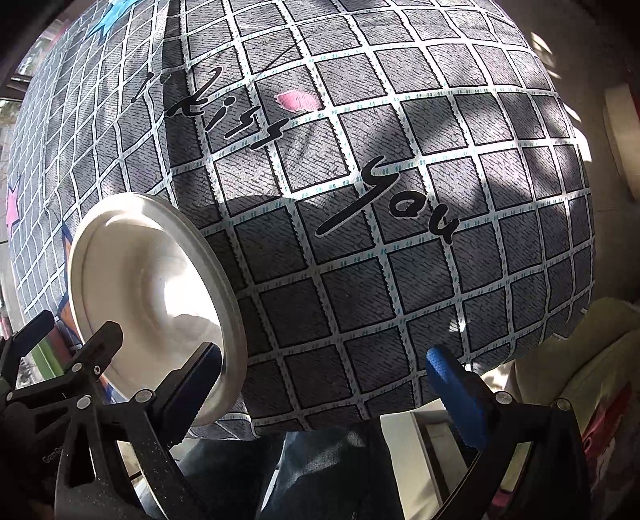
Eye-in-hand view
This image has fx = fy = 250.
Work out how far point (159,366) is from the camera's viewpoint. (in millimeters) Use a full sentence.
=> The range from the camera to point (159,366) is 140 millimetres.
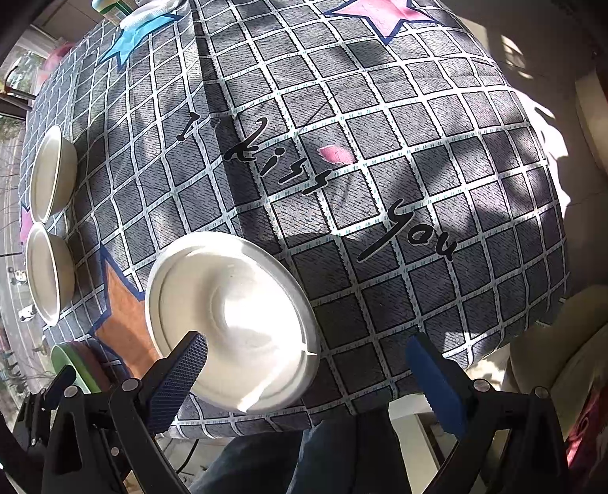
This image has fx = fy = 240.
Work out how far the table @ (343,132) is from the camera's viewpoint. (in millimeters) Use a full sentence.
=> The range from the camera to the table @ (343,132) is 203 millimetres.
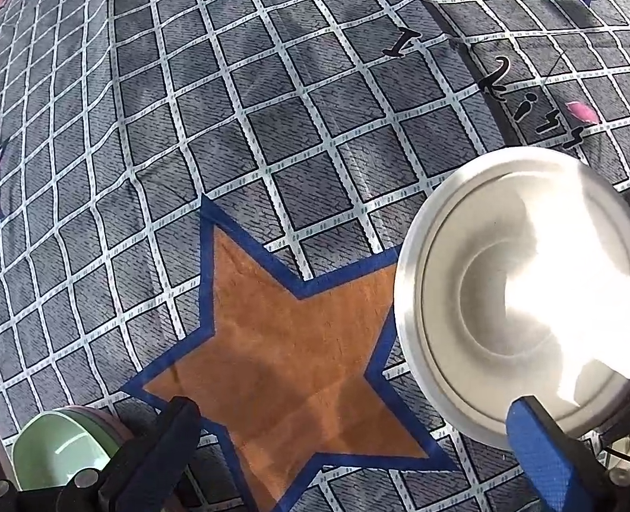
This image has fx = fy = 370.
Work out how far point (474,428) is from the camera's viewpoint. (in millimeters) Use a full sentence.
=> The range from the camera to point (474,428) is 126 millimetres.
